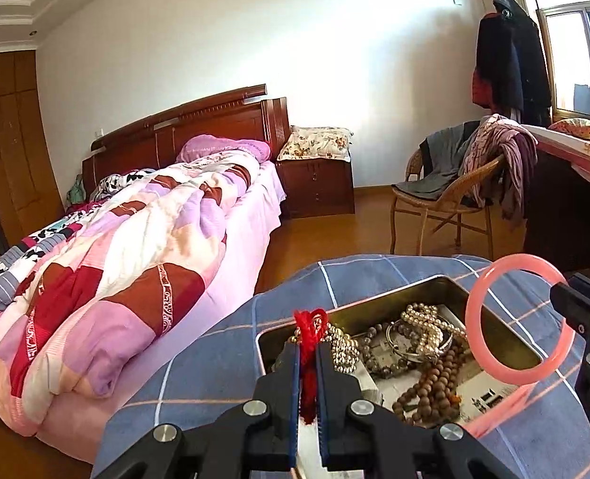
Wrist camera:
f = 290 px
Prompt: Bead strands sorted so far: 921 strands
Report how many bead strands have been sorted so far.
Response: So far, 921 strands have been sorted.

Prompt: Determine whether the wicker chair near (447, 196) is positioned farther from the camera than the spot at (281, 104).
Response: no

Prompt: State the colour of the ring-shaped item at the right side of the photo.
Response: The ring-shaped item is pink.

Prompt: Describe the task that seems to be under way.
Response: The gripper seems to be moving beaded jewellery into or out of an open container.

Prompt: Now find how far the cloth-covered table near (187, 389) is from the open pink tin near (500, 327). No need to be exact.
Response: 28 centimeters

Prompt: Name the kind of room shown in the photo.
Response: A bedroom

